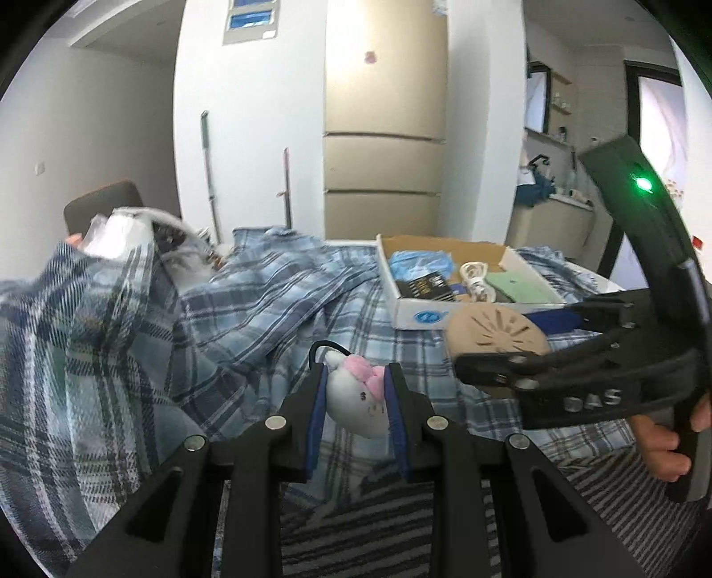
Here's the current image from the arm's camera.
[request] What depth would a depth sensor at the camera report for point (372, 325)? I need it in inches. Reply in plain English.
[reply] 12.0 inches from the camera.
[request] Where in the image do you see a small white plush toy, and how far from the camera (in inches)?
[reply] (356, 407), 4.2 inches
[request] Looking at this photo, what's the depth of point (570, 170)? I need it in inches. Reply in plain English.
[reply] 60.4 inches or so.
